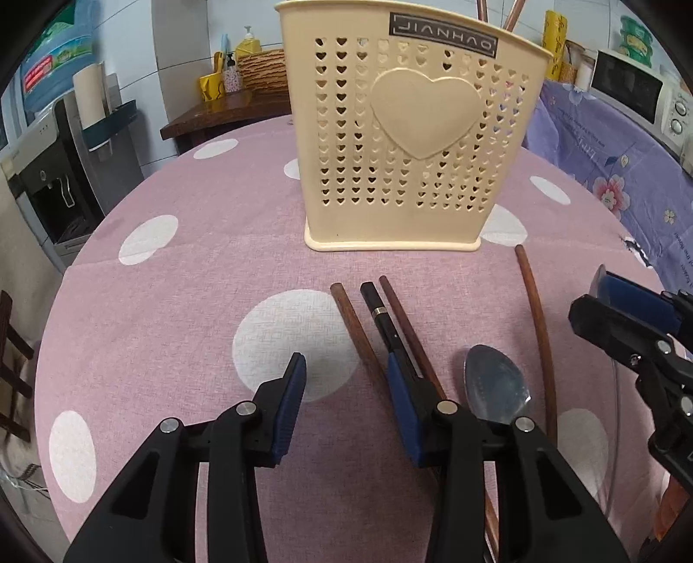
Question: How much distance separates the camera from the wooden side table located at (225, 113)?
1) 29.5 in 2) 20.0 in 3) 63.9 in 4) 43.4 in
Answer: 2)

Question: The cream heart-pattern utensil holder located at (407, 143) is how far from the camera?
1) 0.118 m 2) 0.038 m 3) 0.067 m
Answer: 1)

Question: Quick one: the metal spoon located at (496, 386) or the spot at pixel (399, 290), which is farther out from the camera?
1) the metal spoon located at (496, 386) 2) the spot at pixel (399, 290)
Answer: 2)

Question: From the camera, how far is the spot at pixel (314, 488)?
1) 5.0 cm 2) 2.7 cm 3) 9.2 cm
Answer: 3)

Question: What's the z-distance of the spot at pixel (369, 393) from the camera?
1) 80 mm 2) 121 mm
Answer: 2)

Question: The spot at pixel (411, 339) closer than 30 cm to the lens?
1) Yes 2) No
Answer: 1)

